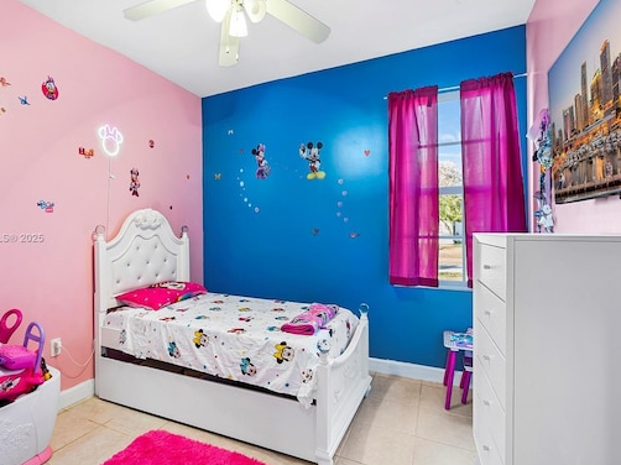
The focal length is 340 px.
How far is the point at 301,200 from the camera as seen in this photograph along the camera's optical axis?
332cm

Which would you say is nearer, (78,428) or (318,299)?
(78,428)

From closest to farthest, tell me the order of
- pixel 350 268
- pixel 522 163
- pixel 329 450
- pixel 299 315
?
pixel 329 450 → pixel 299 315 → pixel 522 163 → pixel 350 268

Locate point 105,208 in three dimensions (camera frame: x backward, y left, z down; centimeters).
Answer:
(-266, 168, -20)

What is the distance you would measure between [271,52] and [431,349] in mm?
2817

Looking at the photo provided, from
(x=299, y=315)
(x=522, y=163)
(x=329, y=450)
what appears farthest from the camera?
(x=522, y=163)

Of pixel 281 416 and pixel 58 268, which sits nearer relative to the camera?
pixel 281 416

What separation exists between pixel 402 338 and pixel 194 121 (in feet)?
9.98

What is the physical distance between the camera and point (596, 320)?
3.55ft

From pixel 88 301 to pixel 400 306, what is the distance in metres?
2.55

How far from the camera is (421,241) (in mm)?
2879

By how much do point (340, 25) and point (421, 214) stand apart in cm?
156

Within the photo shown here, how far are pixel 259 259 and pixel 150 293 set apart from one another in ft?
3.82

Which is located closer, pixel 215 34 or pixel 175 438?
pixel 175 438

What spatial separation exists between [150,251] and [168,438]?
1586mm

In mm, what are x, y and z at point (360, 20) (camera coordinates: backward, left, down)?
(-2520, -343, -1513)

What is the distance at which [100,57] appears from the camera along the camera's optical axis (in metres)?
2.62

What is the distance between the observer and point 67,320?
7.75 ft

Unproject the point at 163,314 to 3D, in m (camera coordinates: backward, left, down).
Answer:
(-2.39, 1.07, 0.60)

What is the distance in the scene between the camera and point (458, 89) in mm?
2856

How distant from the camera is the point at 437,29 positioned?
2.69m

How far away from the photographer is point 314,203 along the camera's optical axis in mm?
3272

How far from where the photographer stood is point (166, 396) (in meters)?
2.21
